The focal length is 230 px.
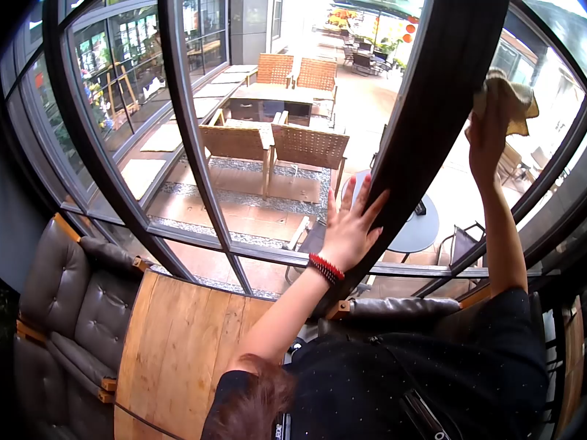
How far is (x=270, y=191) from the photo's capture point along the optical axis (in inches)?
84.43

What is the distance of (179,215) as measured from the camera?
186.4 cm

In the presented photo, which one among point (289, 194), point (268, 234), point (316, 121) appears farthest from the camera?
point (316, 121)

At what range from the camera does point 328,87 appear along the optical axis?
10.316 ft

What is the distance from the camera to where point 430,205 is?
149.7cm

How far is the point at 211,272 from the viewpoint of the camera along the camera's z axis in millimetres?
1595

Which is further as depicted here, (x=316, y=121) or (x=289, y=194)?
(x=316, y=121)

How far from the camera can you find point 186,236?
2.223 feet

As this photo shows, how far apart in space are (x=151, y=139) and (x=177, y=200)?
2.159ft

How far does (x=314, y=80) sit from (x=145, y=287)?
357.4cm

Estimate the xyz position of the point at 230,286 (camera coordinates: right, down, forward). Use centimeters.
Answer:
(-46.2, 47.7, 154.7)

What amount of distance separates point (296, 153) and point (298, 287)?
167.6 centimetres

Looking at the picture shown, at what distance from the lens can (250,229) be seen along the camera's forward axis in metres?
1.877

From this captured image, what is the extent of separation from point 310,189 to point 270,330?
6.373 ft

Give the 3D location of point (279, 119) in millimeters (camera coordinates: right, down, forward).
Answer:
(-142, -920, 1932)

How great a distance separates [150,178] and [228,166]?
96.6 centimetres

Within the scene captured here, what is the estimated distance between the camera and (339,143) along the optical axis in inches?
62.12

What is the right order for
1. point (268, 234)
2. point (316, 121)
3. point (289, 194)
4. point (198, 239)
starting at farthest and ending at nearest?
1. point (316, 121)
2. point (289, 194)
3. point (268, 234)
4. point (198, 239)

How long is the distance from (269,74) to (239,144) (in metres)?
2.152

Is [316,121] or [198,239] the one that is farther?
[316,121]

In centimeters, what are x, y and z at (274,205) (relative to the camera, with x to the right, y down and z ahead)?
(-17.6, -12.9, 204.5)

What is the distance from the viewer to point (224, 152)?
1845 millimetres
